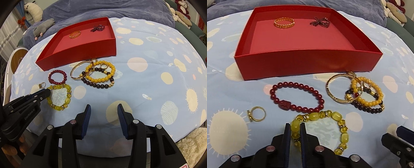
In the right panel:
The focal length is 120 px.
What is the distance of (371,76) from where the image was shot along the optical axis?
0.214 meters

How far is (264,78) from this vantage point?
0.165 meters

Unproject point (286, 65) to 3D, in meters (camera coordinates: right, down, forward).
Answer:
(-0.033, -0.026, 0.155)

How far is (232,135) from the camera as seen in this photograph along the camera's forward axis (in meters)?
0.107

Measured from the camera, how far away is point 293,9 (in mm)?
291

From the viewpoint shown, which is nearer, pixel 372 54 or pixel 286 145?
pixel 286 145

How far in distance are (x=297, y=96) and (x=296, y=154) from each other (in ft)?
0.251

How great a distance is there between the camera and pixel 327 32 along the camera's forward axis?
289mm

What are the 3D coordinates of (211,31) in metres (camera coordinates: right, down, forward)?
(-0.320, -0.194, 0.252)

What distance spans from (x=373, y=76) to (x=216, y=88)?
28.9 centimetres

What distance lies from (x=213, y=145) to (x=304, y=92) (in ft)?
0.482

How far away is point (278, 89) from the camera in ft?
0.525

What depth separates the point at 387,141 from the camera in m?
0.113

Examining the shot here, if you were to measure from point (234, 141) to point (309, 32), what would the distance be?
27.6cm

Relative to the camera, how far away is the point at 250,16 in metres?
0.206

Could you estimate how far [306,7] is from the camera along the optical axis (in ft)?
0.974

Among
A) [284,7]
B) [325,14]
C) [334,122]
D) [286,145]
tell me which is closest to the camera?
[286,145]

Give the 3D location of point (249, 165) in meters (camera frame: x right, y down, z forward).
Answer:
(-0.038, 0.053, 0.054)

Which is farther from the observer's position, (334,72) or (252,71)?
(334,72)

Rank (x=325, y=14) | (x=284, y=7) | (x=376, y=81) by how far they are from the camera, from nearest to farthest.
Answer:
(x=376, y=81) → (x=284, y=7) → (x=325, y=14)

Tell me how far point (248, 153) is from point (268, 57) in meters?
0.119

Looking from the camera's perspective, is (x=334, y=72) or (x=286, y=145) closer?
(x=286, y=145)

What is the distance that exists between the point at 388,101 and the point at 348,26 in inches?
8.03
